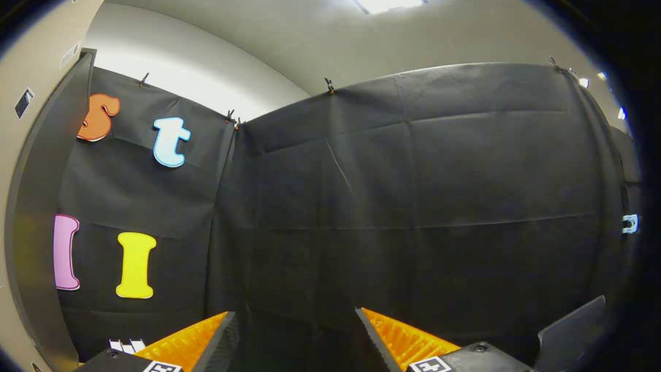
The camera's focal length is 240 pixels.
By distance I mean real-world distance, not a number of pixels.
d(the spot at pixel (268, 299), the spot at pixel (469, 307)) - 674 mm
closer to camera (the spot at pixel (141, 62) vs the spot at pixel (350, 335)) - The spot at pixel (350, 335)
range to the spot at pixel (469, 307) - 480 mm
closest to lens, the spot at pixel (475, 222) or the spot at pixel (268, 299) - The spot at pixel (475, 222)
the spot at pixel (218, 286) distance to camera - 850 mm
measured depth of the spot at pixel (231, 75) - 1390 mm
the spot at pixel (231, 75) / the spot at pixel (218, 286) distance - 1511 mm
